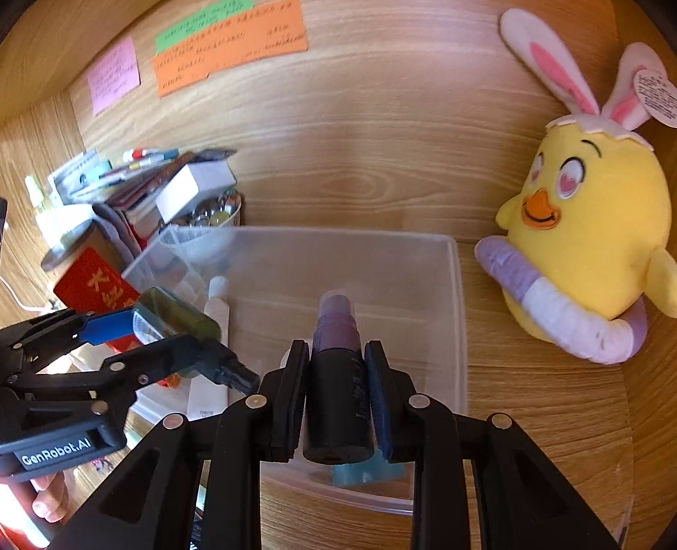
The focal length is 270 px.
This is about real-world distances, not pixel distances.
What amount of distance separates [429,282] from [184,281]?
23.5 cm

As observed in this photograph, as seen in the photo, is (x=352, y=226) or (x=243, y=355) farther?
(x=352, y=226)

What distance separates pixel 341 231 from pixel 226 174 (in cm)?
18.9

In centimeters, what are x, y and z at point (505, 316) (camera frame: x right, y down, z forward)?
(14.5, 3.5, 20.5)

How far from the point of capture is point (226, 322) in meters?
0.21

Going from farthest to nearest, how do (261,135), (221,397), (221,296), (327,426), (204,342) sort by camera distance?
1. (261,135)
2. (221,296)
3. (221,397)
4. (204,342)
5. (327,426)

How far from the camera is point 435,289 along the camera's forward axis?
0.20 metres

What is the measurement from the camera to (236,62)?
0.675ft

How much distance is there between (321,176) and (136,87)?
0.992 feet

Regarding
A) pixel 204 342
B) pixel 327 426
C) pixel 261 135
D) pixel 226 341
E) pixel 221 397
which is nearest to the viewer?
pixel 327 426

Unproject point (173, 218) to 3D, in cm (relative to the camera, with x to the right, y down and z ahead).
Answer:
(-18.9, -6.7, 26.8)

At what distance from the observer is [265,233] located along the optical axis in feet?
0.67

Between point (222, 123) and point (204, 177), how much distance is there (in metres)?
0.07

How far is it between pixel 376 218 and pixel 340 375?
23.3cm

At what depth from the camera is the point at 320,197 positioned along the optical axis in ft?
0.98

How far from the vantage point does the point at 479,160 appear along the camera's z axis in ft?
0.73

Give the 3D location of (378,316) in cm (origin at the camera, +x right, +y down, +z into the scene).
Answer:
(3.3, 3.4, 22.3)

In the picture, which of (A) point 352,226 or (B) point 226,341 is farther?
(A) point 352,226

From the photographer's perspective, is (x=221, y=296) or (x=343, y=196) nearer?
(x=221, y=296)

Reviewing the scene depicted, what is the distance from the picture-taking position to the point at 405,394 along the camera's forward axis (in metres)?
0.08

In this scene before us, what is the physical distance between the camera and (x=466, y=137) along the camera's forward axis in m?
0.21

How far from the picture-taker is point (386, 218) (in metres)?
0.30

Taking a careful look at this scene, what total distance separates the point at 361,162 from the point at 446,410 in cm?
24.7
